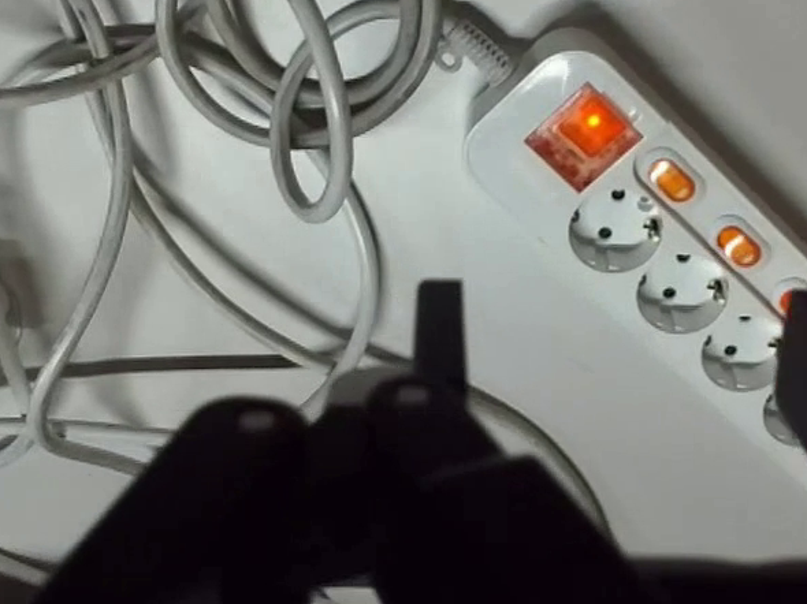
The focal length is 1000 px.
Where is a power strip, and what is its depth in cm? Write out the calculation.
Position in the image: (664, 237)
Opposite edges: (631, 335), (761, 203)
Apparent span = sqrt((761 - 631)^2 + (335 - 203)^2) = 185 px
Actual span ≈ 8.1 cm
Distance = focal length * actual span / apparent span = 1000 * 8.1 / 185 = 43.8 cm
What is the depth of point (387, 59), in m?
0.423
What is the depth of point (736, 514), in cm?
52.8
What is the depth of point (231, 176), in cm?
45.9
